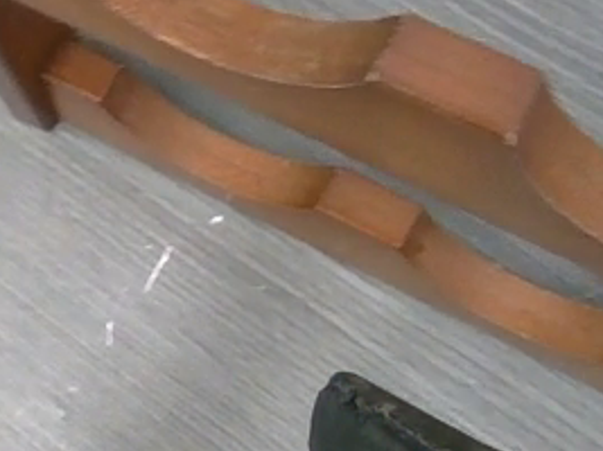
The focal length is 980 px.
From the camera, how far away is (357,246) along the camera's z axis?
0.986 ft

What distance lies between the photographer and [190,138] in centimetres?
30.8

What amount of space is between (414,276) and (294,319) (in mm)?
43

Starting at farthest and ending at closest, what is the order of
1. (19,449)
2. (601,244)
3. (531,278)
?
(531,278), (19,449), (601,244)

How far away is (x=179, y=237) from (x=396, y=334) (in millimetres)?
75

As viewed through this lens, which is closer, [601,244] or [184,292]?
[601,244]

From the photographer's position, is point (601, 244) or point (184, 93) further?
point (184, 93)

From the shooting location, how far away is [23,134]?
12.87 inches

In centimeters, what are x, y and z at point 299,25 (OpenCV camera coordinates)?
(-0.1, -3.9, 19.9)

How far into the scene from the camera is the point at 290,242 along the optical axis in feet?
1.07

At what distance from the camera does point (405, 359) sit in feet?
1.06

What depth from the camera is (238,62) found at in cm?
19.9

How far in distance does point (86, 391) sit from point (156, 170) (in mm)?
76

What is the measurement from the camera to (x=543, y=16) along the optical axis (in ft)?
1.14

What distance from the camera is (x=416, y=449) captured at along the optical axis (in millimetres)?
114

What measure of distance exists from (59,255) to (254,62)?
0.15m

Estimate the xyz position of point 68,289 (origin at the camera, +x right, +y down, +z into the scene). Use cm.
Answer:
(-7.7, 2.1, 31.8)

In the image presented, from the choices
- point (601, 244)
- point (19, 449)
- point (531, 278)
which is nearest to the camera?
point (601, 244)

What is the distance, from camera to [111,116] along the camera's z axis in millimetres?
293

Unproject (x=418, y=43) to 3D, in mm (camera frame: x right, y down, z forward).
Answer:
(19, -31, 181)

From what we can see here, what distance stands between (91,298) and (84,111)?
0.06 metres

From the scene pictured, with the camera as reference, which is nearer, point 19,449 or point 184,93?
point 19,449

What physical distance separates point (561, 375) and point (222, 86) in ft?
0.55
